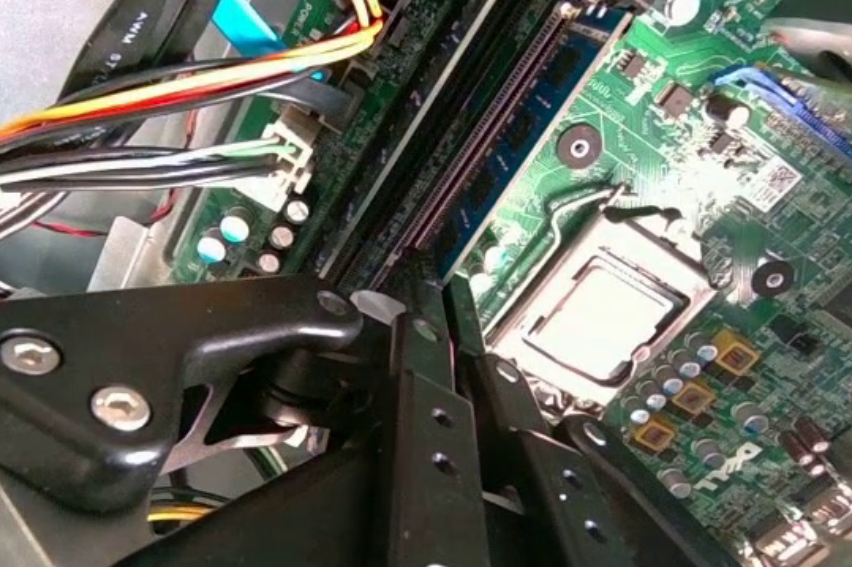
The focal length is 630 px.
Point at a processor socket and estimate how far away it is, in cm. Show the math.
Location: (606, 307)
Endpoints: (536, 376), (668, 244)
Size in the image = √((668 - 536)² + (376 - 244)²) = 187 px
Actual size ≈ 5.5 cm
Distance from the camera = focal length × actual size / size in the image = 630 × 5.5 / 187 = 18.5 cm
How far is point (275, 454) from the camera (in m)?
0.219
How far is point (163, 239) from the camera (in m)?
0.191
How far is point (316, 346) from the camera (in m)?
0.111
